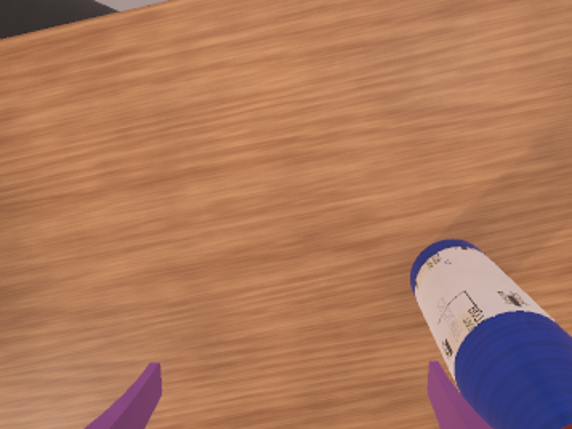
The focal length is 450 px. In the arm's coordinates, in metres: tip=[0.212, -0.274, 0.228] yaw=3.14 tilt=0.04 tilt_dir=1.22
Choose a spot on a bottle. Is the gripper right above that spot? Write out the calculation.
Bottle: pixel (534, 386)
Spot straight below the gripper: (309, 223)
Gap right in the picture ≈ 0.076 m
Gap up in the picture ≈ -0.019 m
Picture right, in the arm's axes = (cos(yaw), sin(yaw)) = (cos(3.14), sin(3.14)) = (-1.000, 0.002)
Picture up, in the arm's axes = (-sin(yaw), cos(yaw)) = (-0.002, -1.000)
Move = gap right * picture right + gap up * picture up = 0.076 * (-1.000, 0.002) + (-0.019) * (-0.002, -1.000) = (-0.076, 0.019) m
Goal = tip + move = (0.212, -0.274) + (-0.076, 0.019) = (0.136, -0.255) m
Length of the move = sqrt((-0.076)^2 + 0.019^2) = 0.078 m
Lined up (within 0.02 m)? 0.078 >= 0.02, so no
